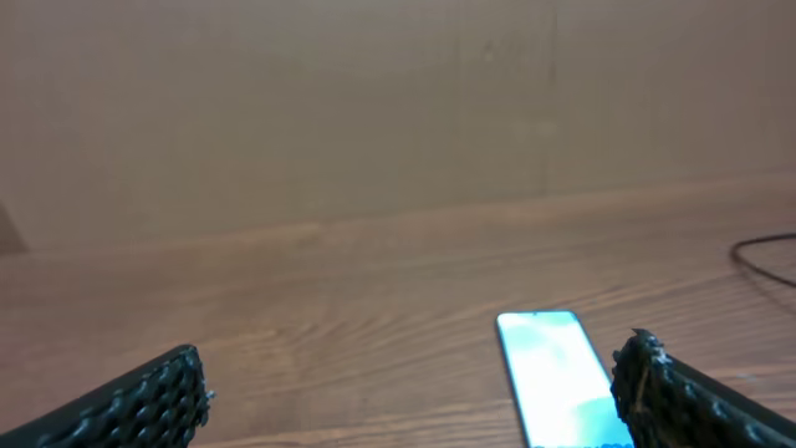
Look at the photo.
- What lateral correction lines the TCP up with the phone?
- Best guess: 12.7 cm right.
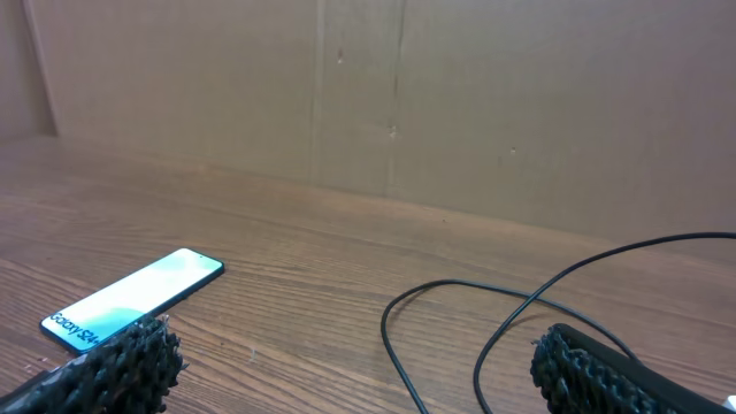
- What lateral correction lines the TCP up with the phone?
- Best guess: 23.1 cm left.
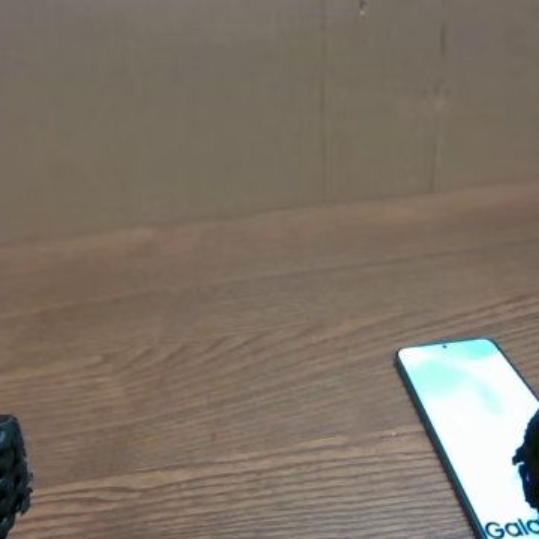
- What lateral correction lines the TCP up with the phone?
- Best guess: 13.7 cm right.
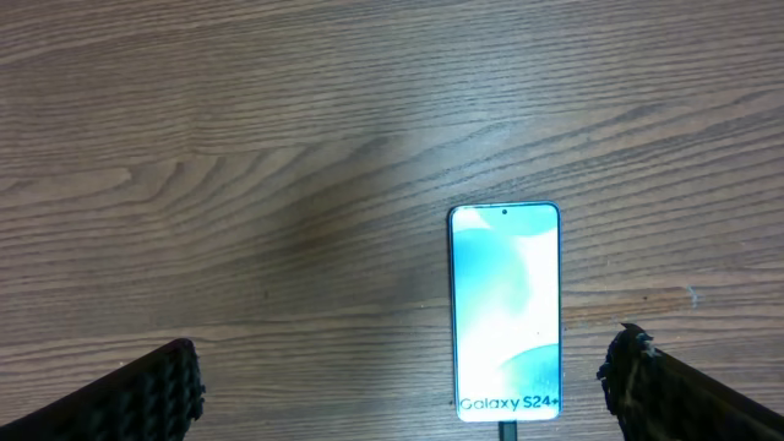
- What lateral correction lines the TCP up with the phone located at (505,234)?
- Best guess: 7.7 cm right.
